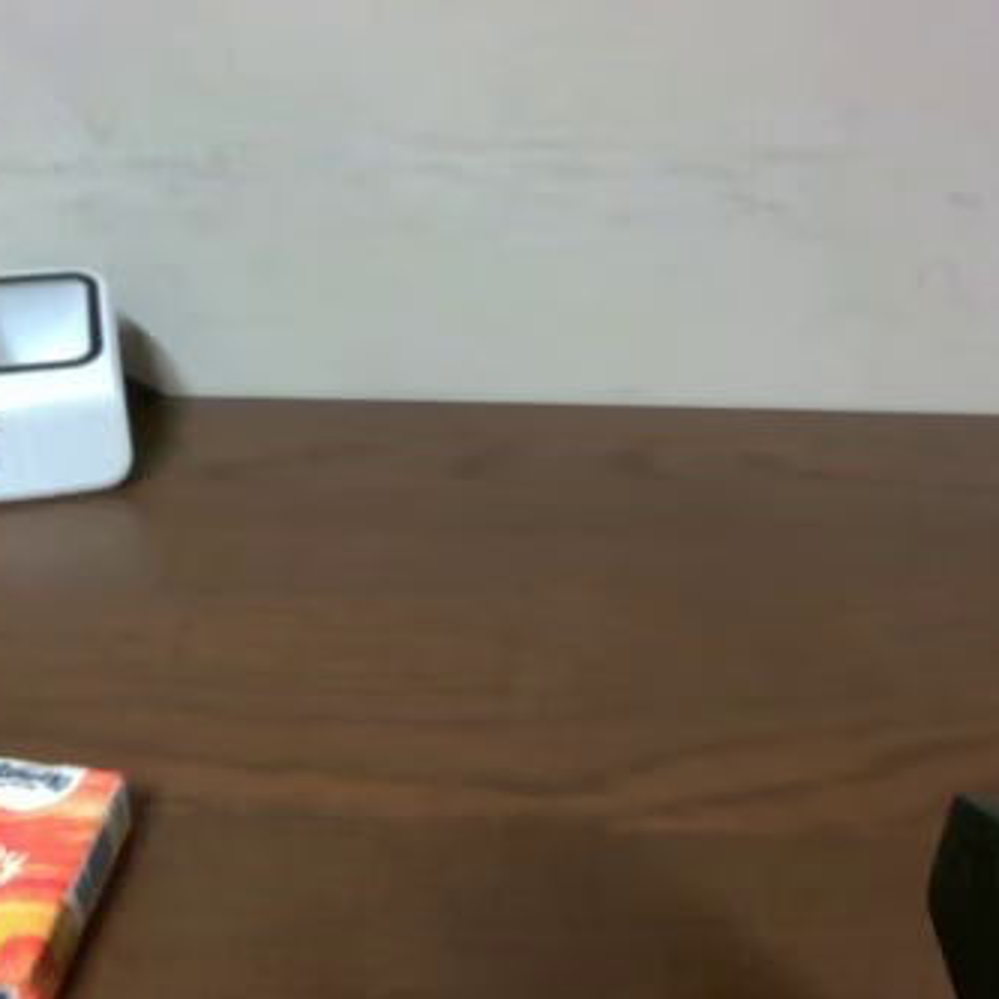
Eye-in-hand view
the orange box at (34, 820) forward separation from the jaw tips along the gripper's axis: 147 mm.
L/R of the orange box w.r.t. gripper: Left.
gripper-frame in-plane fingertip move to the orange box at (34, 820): Left: 115 mm, down: 119 mm.
